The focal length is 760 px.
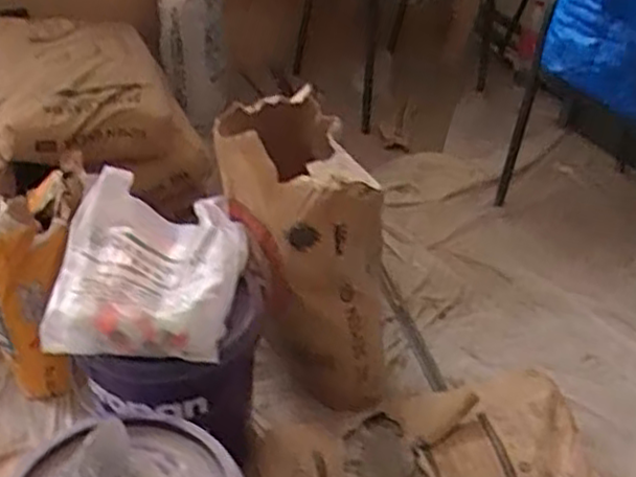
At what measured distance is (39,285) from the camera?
1.32m

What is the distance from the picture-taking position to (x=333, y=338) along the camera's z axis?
135.8 cm

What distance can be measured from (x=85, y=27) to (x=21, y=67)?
0.552 ft

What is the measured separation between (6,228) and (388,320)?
2.588 feet

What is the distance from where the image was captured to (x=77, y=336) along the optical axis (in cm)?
107.8

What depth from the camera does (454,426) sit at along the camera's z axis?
1.32 meters

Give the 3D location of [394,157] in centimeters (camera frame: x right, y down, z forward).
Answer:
(19.4, -20.5, 191.2)

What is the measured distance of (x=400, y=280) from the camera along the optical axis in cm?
176.4

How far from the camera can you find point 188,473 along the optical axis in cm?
97.5

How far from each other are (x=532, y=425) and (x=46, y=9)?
137.7cm

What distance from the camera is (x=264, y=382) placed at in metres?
1.47

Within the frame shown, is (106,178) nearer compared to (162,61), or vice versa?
(106,178)

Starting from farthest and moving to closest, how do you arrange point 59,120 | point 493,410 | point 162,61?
point 162,61
point 59,120
point 493,410

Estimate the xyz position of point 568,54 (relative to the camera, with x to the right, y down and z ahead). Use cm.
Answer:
(51.5, -37.8, 156.1)

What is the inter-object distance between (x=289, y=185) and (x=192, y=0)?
39.47 inches

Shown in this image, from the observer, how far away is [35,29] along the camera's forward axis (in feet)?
5.66

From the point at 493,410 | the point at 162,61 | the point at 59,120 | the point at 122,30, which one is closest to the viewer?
the point at 493,410

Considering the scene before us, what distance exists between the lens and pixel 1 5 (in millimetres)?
1768

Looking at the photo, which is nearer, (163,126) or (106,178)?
(106,178)

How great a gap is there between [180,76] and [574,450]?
136.1cm

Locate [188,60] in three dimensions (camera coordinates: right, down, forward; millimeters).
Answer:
(-347, -478, 2020)

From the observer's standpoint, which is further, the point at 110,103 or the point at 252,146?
the point at 110,103

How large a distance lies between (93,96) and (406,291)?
804 millimetres
